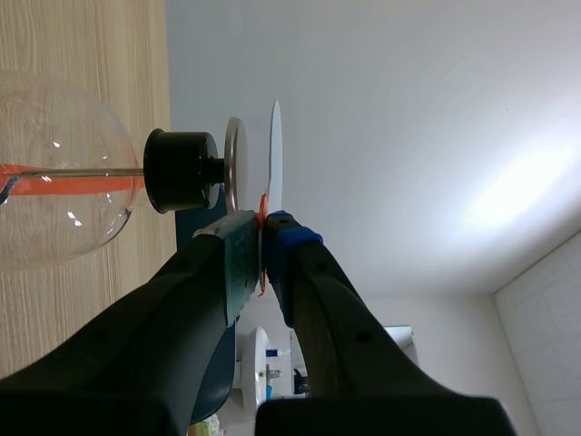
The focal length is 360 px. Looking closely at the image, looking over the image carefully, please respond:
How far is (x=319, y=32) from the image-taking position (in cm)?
92.5

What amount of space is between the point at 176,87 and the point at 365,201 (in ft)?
3.091

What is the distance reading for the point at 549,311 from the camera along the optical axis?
85.02 inches

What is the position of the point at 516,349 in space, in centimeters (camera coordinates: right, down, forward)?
(155.2, 93.8, 247.0)

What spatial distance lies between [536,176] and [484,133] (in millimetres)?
430

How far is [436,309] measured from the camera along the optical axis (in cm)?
269.5

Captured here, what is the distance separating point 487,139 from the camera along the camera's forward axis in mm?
1312

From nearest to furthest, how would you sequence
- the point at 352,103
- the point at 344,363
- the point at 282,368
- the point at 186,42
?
1. the point at 344,363
2. the point at 186,42
3. the point at 352,103
4. the point at 282,368

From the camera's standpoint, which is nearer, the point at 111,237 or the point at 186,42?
the point at 111,237

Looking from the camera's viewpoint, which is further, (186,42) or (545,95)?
(545,95)

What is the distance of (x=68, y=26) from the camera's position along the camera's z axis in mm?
289

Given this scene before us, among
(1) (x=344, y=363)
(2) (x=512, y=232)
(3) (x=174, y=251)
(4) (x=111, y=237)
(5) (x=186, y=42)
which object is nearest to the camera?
(1) (x=344, y=363)

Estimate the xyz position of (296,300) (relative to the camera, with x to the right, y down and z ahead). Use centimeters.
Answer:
(0.0, 2.4, 10.0)

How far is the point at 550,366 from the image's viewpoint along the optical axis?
2160 millimetres

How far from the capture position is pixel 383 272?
2.333 m

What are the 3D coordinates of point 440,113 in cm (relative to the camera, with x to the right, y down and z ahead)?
(49.2, -35.0, 119.9)

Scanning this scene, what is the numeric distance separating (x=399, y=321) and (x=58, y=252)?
9.101ft

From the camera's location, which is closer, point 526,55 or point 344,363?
point 344,363

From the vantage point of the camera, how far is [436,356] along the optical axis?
2.536 metres

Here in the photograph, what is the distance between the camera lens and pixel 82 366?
56 millimetres

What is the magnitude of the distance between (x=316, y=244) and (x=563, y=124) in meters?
1.538

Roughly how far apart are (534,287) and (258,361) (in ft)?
6.071

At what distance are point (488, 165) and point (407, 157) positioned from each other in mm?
360
